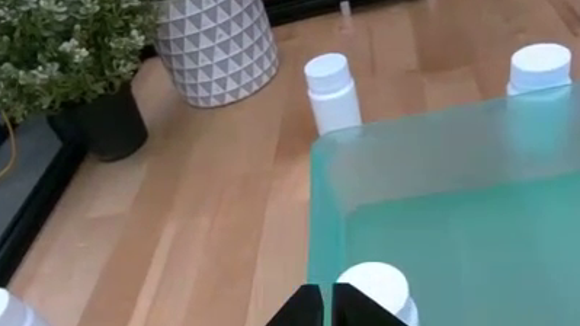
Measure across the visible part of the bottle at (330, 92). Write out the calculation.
Physical size ≈ 3.8 cm
Edge pixels: (309, 98), (353, 87)
Apparent size = sqrt((353 - 309)^2 + (98 - 87)^2) = 45 px
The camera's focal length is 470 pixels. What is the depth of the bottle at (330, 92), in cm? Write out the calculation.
Distance from the camera = focal length * physical size / apparent size = 470 * 3.8 / 45 = 39.7 cm
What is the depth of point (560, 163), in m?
0.325
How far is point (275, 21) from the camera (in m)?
0.672
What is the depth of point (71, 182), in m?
0.523
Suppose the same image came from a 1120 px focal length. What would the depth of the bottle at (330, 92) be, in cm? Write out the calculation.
Distance from the camera = focal length * physical size / apparent size = 1120 * 3.8 / 45 = 94.6 cm
